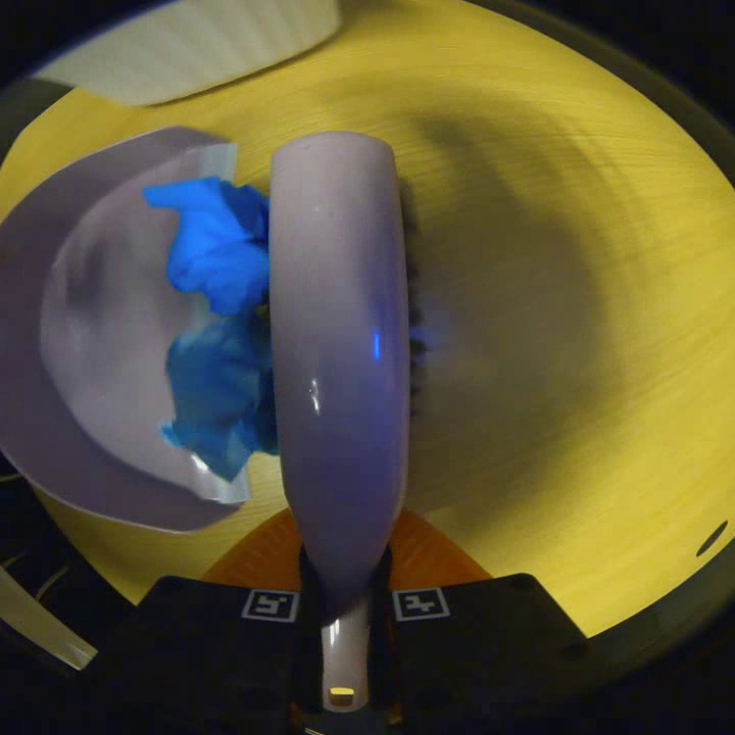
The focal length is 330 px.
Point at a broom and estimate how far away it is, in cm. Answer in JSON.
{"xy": [341, 337], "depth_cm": 7.9}
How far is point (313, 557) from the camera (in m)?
0.09
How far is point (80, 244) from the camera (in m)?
0.14
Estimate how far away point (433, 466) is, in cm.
13.0
